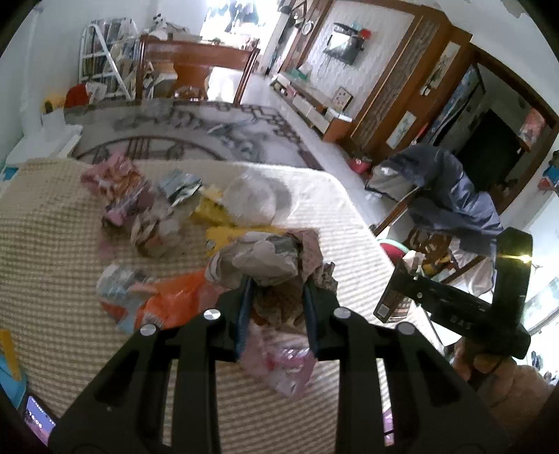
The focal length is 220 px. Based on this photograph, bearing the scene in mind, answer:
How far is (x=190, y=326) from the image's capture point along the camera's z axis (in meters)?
0.07

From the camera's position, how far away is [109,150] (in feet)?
1.08

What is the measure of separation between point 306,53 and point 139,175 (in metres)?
4.15

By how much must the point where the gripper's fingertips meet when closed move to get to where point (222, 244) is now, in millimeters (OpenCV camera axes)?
(-62, -6, 104)

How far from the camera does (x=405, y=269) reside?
0.618 feet

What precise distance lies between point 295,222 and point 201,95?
577 millimetres

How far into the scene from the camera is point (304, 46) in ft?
9.85

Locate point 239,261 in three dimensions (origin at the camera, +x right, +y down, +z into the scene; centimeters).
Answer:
(-2.1, 2.3, 11.3)

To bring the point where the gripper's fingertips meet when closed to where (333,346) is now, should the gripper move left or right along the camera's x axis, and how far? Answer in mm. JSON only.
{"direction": "right", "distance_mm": 20}

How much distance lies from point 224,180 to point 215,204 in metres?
0.10

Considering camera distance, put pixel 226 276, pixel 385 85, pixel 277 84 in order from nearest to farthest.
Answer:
pixel 226 276 → pixel 385 85 → pixel 277 84

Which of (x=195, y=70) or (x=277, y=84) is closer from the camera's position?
(x=195, y=70)

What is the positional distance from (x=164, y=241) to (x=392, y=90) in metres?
2.66

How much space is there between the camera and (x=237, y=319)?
80mm

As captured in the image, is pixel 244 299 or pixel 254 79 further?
pixel 254 79

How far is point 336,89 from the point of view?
2.66m

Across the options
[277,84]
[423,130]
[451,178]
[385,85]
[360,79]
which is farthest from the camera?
[277,84]

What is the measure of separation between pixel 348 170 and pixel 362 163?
19.0cm

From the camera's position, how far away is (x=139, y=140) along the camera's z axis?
1.244ft

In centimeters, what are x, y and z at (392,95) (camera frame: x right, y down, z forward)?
(130.0, -140.7, 190.4)

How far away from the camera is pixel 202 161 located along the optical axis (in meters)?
0.40

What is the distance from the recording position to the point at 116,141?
35.1 cm

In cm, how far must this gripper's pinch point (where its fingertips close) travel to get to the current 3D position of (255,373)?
16.0

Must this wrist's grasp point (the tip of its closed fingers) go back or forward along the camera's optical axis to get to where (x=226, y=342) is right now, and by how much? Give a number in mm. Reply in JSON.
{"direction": "back", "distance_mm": 63}

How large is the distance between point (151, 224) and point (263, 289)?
18.0 centimetres

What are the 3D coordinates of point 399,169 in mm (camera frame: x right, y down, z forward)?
(444, -181, 683)

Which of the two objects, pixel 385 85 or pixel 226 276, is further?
pixel 385 85
